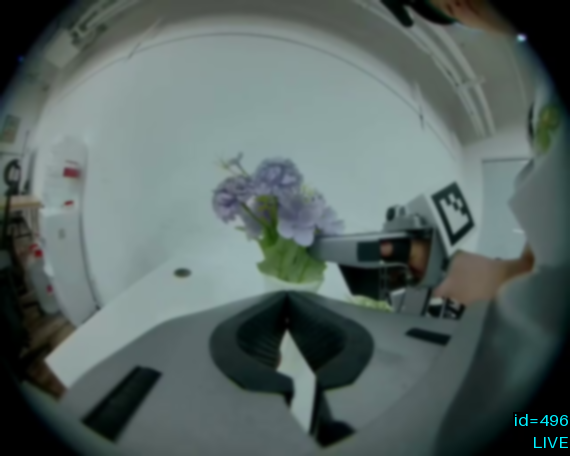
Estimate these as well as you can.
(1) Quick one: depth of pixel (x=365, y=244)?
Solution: 11.8 cm
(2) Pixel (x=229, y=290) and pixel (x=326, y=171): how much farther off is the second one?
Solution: 16.0 cm
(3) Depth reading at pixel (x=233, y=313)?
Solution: 6.7 cm
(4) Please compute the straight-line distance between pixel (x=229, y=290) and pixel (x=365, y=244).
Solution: 50.0 cm
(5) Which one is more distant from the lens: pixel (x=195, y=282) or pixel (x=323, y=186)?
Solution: Pixel (x=323, y=186)
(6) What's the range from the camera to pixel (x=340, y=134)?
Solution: 60.9 cm
